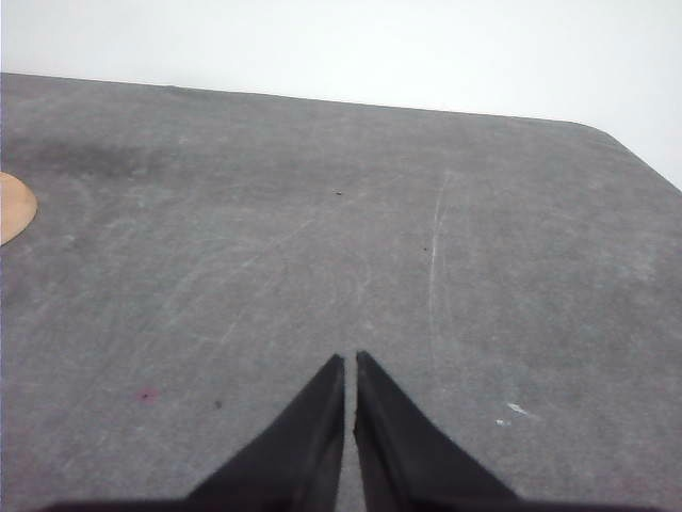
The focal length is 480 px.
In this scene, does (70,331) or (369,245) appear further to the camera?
(369,245)

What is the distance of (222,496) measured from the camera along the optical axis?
0.220ft

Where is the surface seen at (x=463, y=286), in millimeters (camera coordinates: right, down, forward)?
(82, 23, 349)

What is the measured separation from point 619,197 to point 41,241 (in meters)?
0.53

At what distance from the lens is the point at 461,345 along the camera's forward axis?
297mm

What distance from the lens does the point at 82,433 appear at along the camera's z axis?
0.735ft

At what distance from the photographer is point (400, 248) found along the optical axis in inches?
15.12

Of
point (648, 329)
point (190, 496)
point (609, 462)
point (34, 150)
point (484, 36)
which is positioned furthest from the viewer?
point (484, 36)

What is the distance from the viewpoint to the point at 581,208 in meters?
0.47

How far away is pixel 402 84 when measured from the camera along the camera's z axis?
0.68 metres

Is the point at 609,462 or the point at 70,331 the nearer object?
the point at 609,462

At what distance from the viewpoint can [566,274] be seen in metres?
0.38

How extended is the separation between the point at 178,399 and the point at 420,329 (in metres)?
0.15

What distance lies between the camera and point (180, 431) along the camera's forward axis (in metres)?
0.23

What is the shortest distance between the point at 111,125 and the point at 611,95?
0.66 meters

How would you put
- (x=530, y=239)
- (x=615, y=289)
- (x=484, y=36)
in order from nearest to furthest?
(x=615, y=289), (x=530, y=239), (x=484, y=36)

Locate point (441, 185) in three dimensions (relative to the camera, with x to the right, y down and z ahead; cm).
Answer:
(9.3, -7.1, 49.1)

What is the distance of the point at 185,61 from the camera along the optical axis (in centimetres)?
66.1

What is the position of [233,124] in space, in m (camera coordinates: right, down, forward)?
(-0.140, -0.156, 0.580)

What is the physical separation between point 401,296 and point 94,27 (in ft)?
1.91

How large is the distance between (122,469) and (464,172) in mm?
427

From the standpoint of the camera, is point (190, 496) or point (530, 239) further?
point (530, 239)

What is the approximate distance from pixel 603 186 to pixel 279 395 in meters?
0.44
